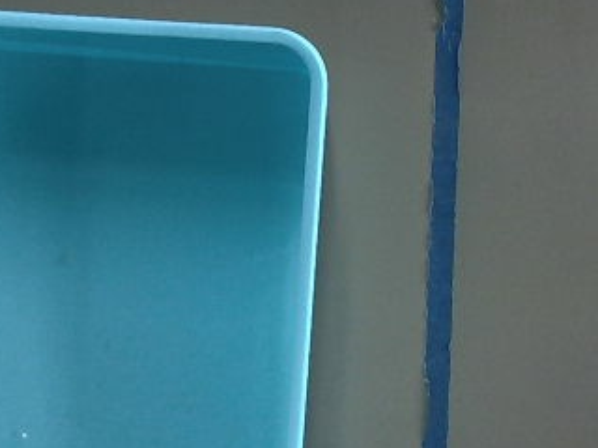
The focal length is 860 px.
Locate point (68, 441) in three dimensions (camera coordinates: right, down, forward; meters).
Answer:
(-0.091, 0.085, 0.363)

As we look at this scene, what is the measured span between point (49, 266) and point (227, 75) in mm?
103

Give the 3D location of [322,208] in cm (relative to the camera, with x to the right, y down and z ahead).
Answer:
(0.9, -0.6, 33.7)

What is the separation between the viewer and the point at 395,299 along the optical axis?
33.9 cm

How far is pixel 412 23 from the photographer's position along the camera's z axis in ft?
1.052

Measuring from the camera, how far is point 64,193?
0.347 metres

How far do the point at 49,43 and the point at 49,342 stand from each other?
0.117 m

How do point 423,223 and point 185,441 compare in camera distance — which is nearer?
point 423,223

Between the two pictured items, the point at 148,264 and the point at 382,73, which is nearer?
the point at 382,73

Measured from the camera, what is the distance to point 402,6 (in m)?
0.320

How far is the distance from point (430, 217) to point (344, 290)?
0.145 feet

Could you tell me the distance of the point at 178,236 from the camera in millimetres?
344

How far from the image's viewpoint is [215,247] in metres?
0.343

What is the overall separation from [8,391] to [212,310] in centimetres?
8.8

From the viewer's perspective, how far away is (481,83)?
321 millimetres

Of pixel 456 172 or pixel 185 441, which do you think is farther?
pixel 185 441

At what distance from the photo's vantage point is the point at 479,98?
0.322m

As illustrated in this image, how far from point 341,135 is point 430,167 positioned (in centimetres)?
3.7

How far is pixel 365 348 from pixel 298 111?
3.80 inches

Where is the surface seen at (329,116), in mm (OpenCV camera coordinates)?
(12, -41, 330)

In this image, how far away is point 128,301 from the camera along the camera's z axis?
0.350m
